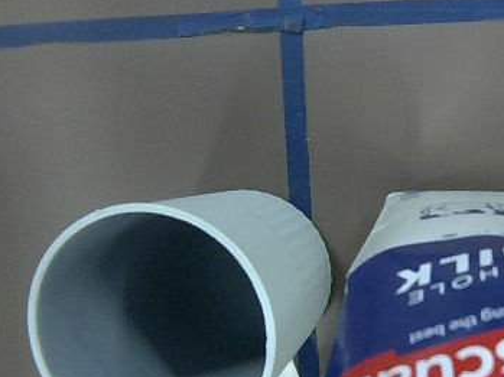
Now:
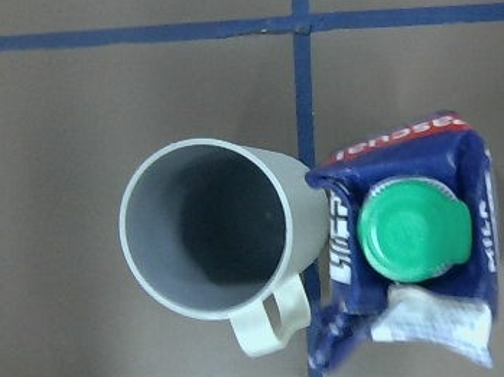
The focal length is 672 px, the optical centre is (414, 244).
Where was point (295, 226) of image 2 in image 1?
[279, 332]
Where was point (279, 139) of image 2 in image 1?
[263, 173]
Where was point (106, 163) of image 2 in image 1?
[37, 203]
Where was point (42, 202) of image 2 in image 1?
out of view
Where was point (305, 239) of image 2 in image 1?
[294, 334]
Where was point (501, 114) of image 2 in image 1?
out of view
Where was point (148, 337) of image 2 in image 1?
out of view
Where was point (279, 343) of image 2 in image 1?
out of view
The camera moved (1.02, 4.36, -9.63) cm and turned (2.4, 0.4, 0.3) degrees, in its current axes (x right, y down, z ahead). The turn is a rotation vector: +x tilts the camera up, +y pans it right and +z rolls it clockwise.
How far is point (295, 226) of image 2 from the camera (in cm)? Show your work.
Same point in image 1: (279, 332)
Lens distortion: small
Corrected for the turn = (279, 332) rotated by (-2.4, -0.4, -0.3) degrees = (274, 362)
Shift in y = 362 - 226 = 136 px
Pixels from centre = 362 - 244 = 118 px
Depth = (focal length * move down - pixels from centre * move ahead) / shift = (672 * 4.36 - 118 * (-9.63)) / 136 = (2929.92 - (-1136.34)) / 136 = 4066.26 / 136 = 29.9 cm
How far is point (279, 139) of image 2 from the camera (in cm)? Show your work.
Same point in image 1: (263, 173)
Lens distortion: small
Corrected for the turn = (263, 173) rotated by (-2.4, -0.4, -0.3) degrees = (258, 202)
Shift in y = 202 - 139 = 63 px
Pixels from centre = 202 - 244 = -42 px
Depth = (focal length * move down - pixels from centre * move ahead) / shift = (672 * 4.36 - (-42) * (-9.63)) / 63 = (2929.92 - 404.46) / 63 = 2525.46 / 63 = 40.1 cm
